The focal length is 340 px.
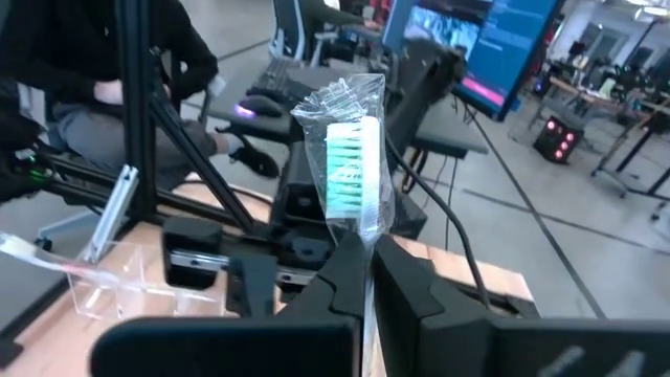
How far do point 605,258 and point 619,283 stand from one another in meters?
0.311

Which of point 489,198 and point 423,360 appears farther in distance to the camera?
point 489,198

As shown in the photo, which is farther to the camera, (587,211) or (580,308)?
(587,211)

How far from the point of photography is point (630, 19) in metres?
4.425

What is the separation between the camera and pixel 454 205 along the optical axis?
110.30 inches

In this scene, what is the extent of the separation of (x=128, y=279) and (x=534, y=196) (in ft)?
12.192

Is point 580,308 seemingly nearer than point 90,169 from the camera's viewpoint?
No

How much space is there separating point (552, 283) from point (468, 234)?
0.616 meters

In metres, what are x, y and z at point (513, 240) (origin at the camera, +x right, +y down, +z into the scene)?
(1.380, 0.388, 2.612)

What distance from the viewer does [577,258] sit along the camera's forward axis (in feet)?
8.681

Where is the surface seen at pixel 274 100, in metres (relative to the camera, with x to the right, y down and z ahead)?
(-0.179, -0.269, 1.016)

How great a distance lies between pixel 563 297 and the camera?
2.193 m

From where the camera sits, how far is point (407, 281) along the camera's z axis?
0.073 metres

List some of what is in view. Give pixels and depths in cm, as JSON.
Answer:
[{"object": "seated person", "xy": [72, 72], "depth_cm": 102.5}, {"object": "wrapped green-bristled toothbrush", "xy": [348, 167], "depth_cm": 10.7}]

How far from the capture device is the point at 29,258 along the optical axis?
1.085 ft

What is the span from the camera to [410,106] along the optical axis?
1.287ft

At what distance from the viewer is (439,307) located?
0.061 m

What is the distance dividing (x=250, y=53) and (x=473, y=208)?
10.340 feet
